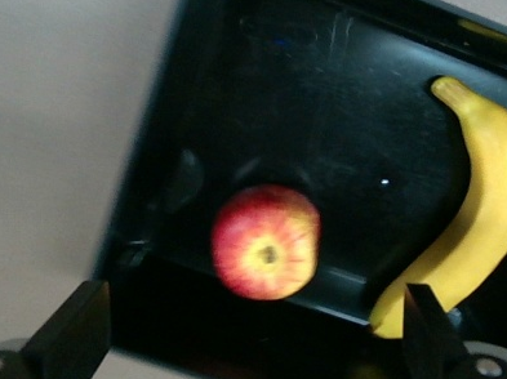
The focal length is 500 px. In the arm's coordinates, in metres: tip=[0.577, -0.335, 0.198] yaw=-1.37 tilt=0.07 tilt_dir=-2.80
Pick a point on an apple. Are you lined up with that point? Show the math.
Apple: pixel (267, 242)
Where the gripper would land: (271, 164)
Error right in the picture ~ -0.001 m
Error up in the picture ~ -0.032 m
Picture right, in the arm's axes = (cos(yaw), sin(yaw)) = (cos(-1.37), sin(-1.37)) = (0.199, -0.980)
Picture up, in the arm's axes = (-sin(yaw), cos(yaw)) = (0.980, 0.199)
Move = error right * picture right + error up * picture up = -0.001 * (0.199, -0.980) + (-0.032) * (0.980, 0.199) = (-0.032, -0.005) m
Target = tip + move = (0.577, -0.335) + (-0.032, -0.005) = (0.545, -0.340) m
Distance to move = sqrt((-0.032)**2 + (-0.005)**2) = 0.032 m
Lined up (within 0.02 m)? 0.032 >= 0.02, so no
